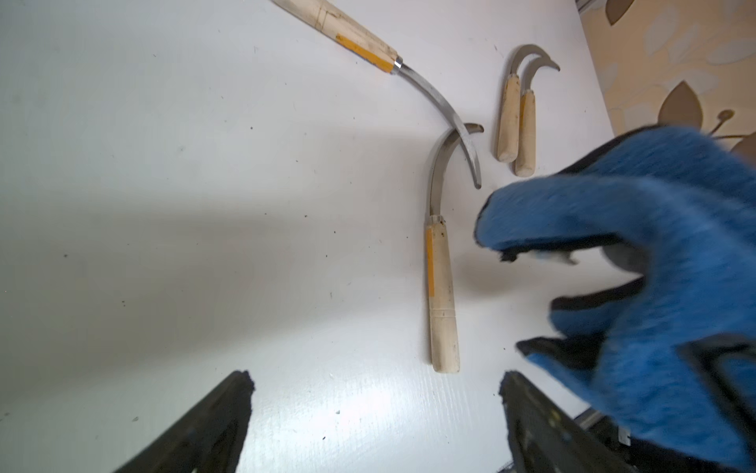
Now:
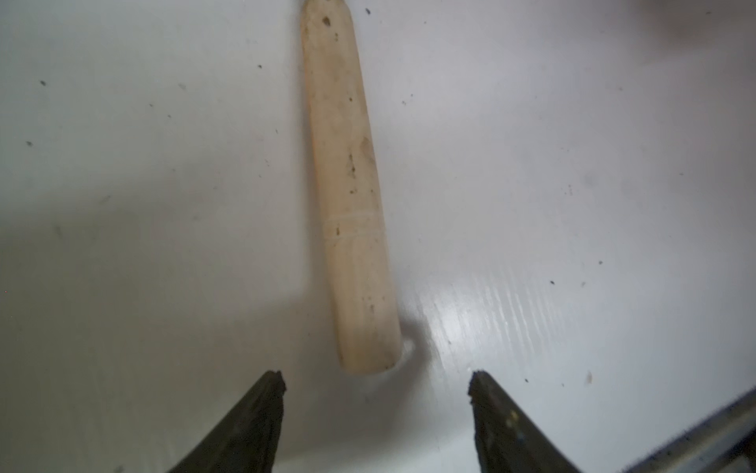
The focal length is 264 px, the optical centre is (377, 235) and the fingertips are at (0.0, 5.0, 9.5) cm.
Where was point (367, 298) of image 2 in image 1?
[453, 342]
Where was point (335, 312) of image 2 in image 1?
[437, 345]
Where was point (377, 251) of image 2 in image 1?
[451, 325]
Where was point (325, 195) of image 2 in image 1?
[434, 300]
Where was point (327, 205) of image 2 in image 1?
[439, 303]
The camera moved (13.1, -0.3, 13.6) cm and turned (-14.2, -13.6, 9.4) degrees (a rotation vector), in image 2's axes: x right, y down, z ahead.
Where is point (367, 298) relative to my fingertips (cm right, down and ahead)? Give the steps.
Match in image 1: (453, 342)
Lens distortion: small
Corrected for the turn = (453, 342) rotated by (14.2, 13.6, -9.4) degrees = (532, 259)
Disparity in x = 532 - 367 = 165 px
Pixels from centre = 532 - 377 = 155 px
Depth = (focal length × move right - pixels from centre × move ahead) / disparity = (264 × 13.1 - 155 × 13.6) / 165 = (3458.4 - 2108) / 165 = 1350.4 / 165 = 8.2 cm
Right of the camera ≈ -0.3 cm
Down from the camera ≈ 1.8 cm
Offset = (right, down, depth) - fingertips = (-0.3, 1.8, 8.2) - (0.0, 5.0, 9.5) = (-0.3, -3.2, -1.3) cm
Between the fingers? no
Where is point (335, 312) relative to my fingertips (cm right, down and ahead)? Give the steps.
Match in image 1: (437, 345)
Lens distortion: small
Corrected for the turn = (437, 345) rotated by (14.2, 13.6, -9.4) degrees = (514, 264)
Disparity in x = 514 - 335 = 179 px
Pixels from centre = 514 - 377 = 137 px
Depth = (focal length × move right - pixels from centre × move ahead) / disparity = (264 × 13.1 - 137 × 13.6) / 179 = (3458.4 - 1863.2) / 179 = 1595.2 / 179 = 8.9 cm
Right of the camera ≈ -1.4 cm
Down from the camera ≈ 2.4 cm
Offset = (right, down, depth) - fingertips = (-1.4, 2.4, 8.9) - (0.0, 5.0, 9.5) = (-1.4, -2.6, -0.6) cm
Between the fingers? no
